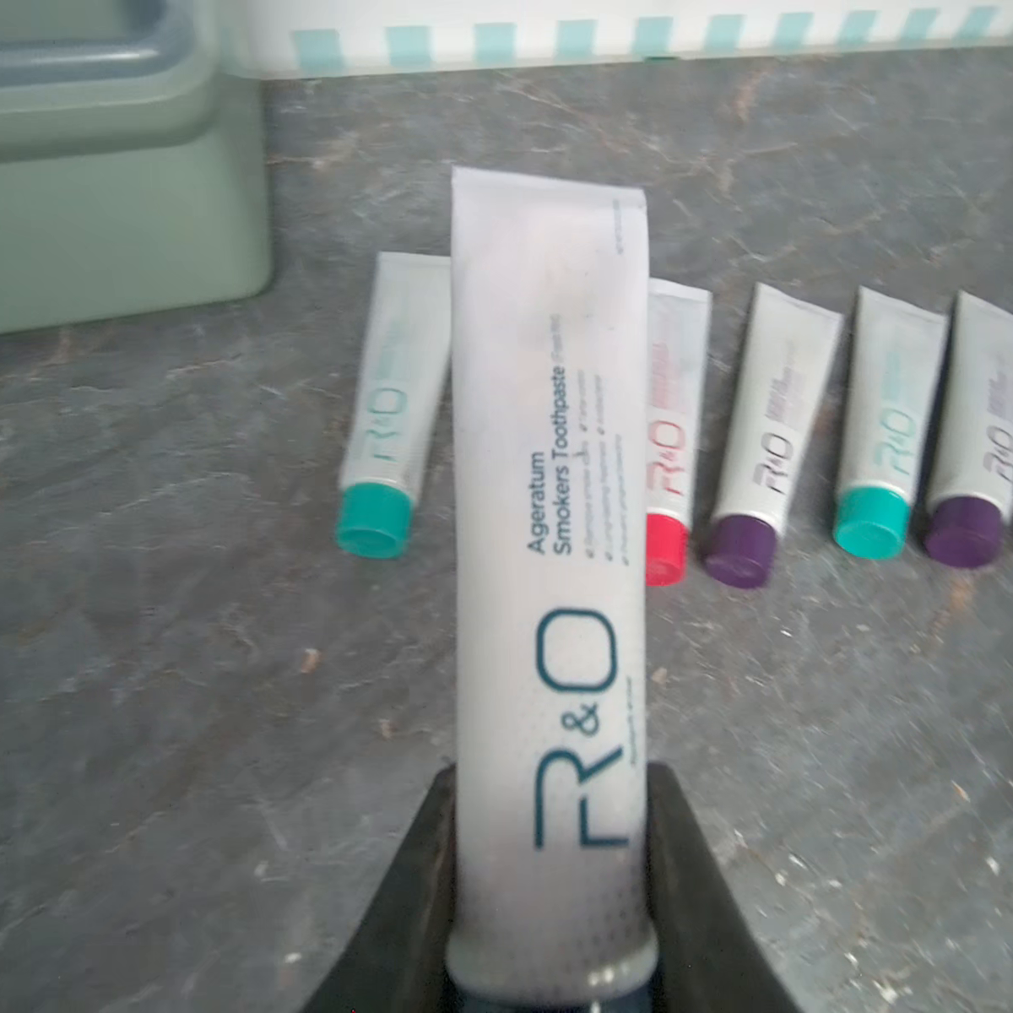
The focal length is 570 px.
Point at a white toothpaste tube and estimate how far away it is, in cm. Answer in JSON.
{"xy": [553, 940], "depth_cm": 7.0}
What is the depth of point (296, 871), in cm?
19.6
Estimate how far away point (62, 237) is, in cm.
21.3
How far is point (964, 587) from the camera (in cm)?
26.2
